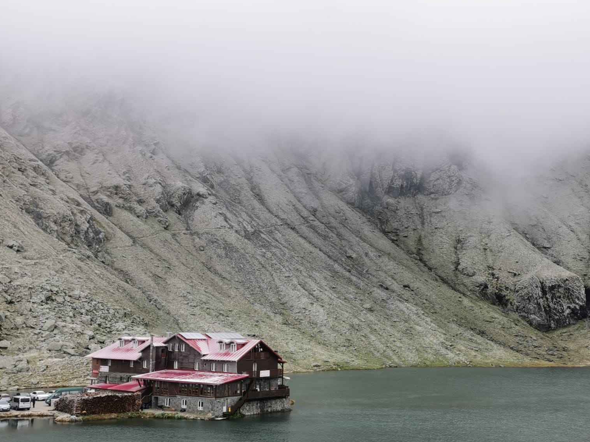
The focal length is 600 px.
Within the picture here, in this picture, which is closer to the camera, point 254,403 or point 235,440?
point 235,440

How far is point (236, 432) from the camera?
6451cm

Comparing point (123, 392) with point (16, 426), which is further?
point (123, 392)

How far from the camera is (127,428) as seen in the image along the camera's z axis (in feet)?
211

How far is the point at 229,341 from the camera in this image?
262 feet

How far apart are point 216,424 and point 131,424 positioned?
9.47 metres

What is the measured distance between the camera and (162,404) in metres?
74.9

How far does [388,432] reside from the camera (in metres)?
67.6

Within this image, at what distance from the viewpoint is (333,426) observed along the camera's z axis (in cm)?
6930

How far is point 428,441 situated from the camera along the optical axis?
2496 inches

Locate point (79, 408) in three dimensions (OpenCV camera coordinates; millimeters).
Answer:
(-24808, 21691, 69266)

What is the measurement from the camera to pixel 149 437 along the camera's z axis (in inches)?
2371

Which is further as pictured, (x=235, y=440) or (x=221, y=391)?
(x=221, y=391)

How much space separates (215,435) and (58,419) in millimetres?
18685

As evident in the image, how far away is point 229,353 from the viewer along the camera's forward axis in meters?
78.9

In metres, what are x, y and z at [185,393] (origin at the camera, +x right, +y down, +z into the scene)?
(-13.51, 21.32, 74.00)

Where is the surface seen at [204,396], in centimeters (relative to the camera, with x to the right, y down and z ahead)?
(-1091, 2128, 7267)

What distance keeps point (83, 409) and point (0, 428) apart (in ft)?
30.2

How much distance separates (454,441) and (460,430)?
242 inches

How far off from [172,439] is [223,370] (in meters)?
18.4

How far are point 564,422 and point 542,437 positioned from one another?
1083cm
